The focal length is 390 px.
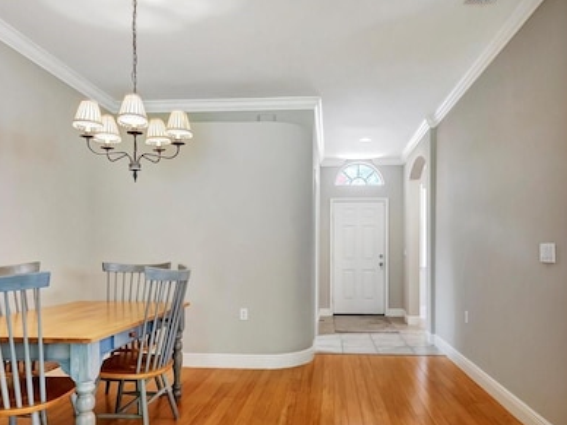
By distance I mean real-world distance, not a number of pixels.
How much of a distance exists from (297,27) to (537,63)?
1592 mm

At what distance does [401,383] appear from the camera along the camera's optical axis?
10.6 feet

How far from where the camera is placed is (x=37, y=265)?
105 inches

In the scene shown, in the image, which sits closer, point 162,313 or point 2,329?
point 2,329

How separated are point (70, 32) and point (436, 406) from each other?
385cm

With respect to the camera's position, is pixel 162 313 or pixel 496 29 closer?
pixel 162 313

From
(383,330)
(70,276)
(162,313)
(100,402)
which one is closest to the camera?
(162,313)

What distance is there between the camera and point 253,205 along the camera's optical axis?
3941mm

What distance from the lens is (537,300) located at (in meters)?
2.33

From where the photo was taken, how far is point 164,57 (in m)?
3.43

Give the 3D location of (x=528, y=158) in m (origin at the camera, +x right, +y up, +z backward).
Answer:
(1.60, 0.34, -2.52)

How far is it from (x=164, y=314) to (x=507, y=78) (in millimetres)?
2861

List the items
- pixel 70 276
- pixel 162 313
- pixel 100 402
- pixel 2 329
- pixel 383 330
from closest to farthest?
pixel 2 329 < pixel 162 313 < pixel 100 402 < pixel 70 276 < pixel 383 330

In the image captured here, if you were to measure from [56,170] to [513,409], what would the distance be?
4.09 metres

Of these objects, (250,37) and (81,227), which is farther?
(81,227)

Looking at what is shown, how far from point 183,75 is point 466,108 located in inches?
103

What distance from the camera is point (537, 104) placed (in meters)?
2.45

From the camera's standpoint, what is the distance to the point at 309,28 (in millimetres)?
2949

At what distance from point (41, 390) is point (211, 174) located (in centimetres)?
260

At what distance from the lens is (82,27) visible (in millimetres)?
3029

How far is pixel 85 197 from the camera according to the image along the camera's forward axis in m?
3.95

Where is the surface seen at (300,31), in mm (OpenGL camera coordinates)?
(134, 1290, -2991)

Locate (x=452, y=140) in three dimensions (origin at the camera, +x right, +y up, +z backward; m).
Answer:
(1.78, 0.73, -4.12)
